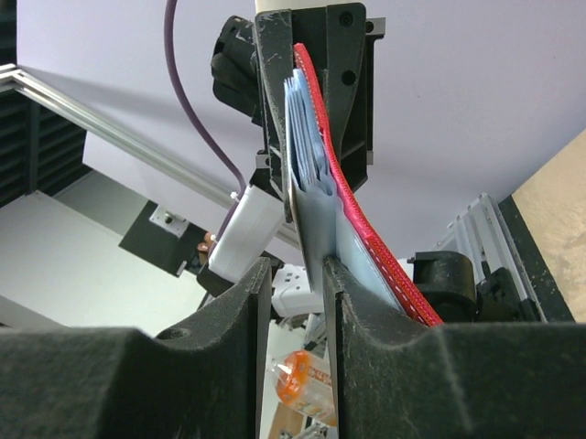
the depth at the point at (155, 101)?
Approx. 70.2 cm.

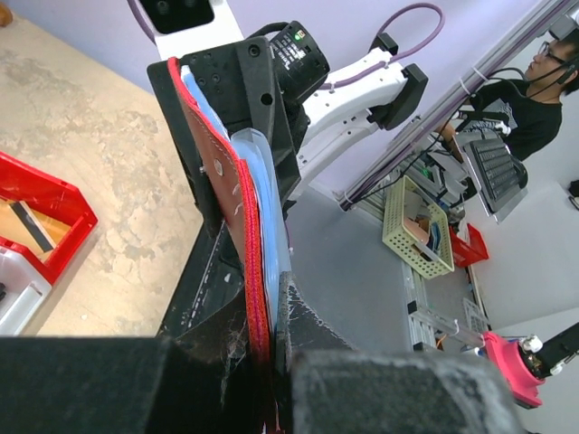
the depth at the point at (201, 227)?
Approx. 66.7 cm.

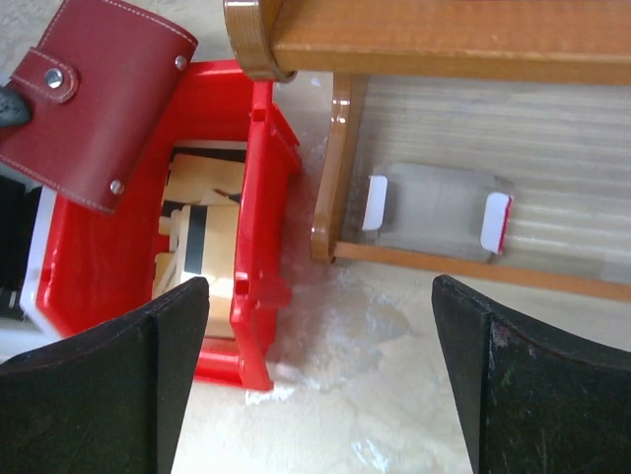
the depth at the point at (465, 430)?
Approx. 11.5 cm.

